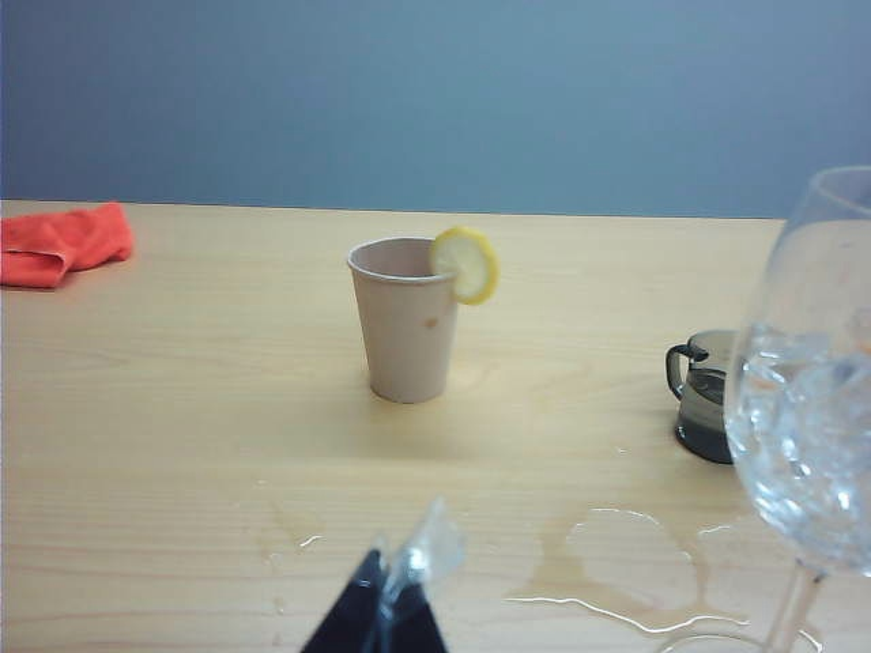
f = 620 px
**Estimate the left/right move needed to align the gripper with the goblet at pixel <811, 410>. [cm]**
9.9 centimetres right.

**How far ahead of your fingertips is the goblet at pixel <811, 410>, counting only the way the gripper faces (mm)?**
61 millimetres.

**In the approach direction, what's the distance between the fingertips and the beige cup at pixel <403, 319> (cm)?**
26.5 centimetres.

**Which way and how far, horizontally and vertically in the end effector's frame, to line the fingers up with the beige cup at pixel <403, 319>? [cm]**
2.0 centimetres left, then 9.7 centimetres down.

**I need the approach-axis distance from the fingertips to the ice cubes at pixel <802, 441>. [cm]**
5.9 centimetres.

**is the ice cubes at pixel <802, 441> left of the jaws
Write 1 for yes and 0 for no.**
0

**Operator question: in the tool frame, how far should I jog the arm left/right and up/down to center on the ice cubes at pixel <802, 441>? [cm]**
9.8 centimetres right, then 2.1 centimetres down.

